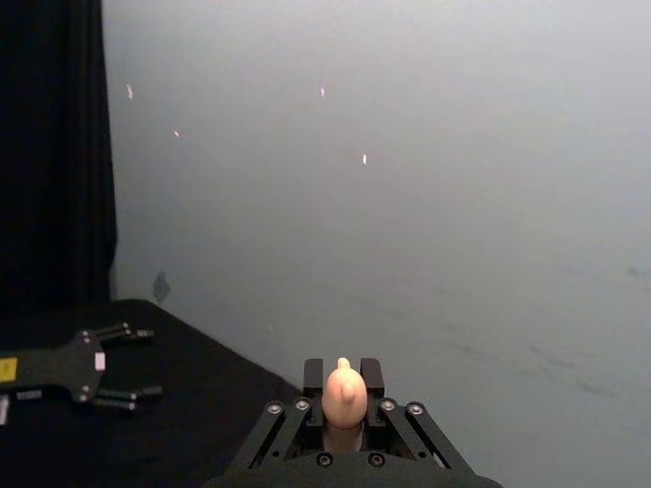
Question: Point (471, 189) — depth?
Answer: 17.1 inches.

Question: Point (45, 103) — depth?
Answer: 33.9 inches.

Question: Point (484, 68) — depth?
Answer: 16.3 inches.

Question: Point (221, 394) — depth?
Answer: 23.1 inches.

Question: Point (369, 257) — depth?
Answer: 20.7 inches.

Question: Point (529, 318) — depth?
Answer: 16.2 inches.

Question: Does point (502, 376) lie beyond 10 inches of the camera?
Answer: Yes.

